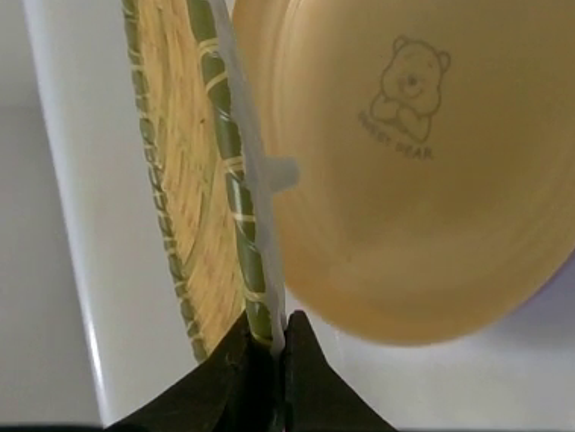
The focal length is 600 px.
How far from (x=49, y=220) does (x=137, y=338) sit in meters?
0.48

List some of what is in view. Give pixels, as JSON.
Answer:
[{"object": "orange-yellow plate", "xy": [437, 100]}]

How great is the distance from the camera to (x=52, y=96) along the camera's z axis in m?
0.29

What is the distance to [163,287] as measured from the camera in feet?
0.94

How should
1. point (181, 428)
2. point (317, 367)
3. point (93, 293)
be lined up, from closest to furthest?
point (181, 428) → point (317, 367) → point (93, 293)

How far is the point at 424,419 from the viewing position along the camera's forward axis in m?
0.28

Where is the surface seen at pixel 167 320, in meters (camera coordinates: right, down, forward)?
(-0.057, 0.050, 0.285)

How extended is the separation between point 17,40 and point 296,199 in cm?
38.5

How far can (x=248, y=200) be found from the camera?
0.12 m

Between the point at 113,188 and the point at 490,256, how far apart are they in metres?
0.18

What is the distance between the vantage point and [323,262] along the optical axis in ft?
0.86

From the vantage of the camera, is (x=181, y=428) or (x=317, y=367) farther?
(x=317, y=367)

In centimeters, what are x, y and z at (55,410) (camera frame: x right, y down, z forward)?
(-26.6, 22.2, 67.2)

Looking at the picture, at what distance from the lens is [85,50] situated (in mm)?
291

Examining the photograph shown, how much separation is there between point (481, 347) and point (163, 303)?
0.15m

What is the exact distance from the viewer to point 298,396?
89 mm

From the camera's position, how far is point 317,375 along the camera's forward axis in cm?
9.8

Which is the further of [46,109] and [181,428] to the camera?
[46,109]
